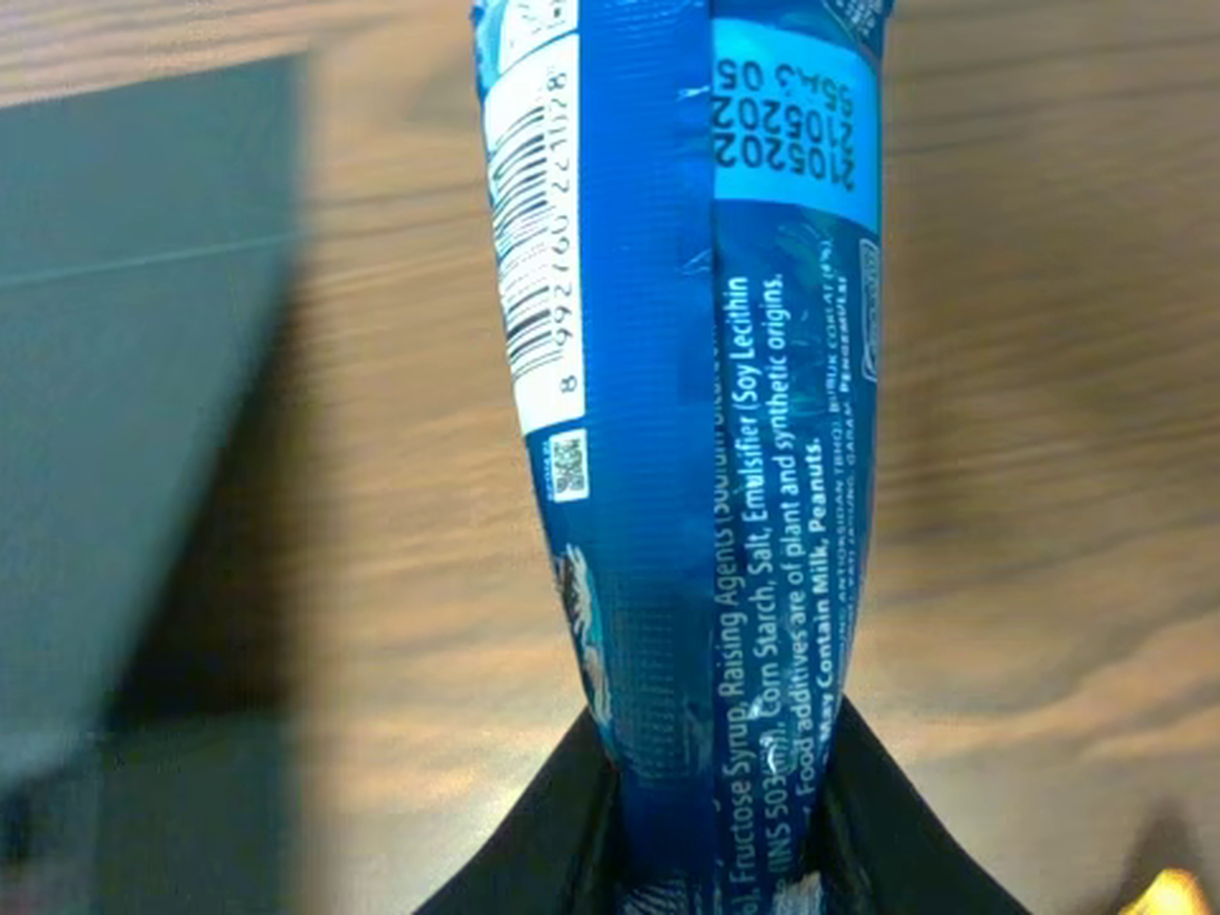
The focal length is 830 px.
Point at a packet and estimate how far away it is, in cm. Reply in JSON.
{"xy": [682, 110], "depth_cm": 7.2}
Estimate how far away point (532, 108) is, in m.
0.077
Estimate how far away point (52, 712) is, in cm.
29.4
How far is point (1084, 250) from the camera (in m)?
0.261
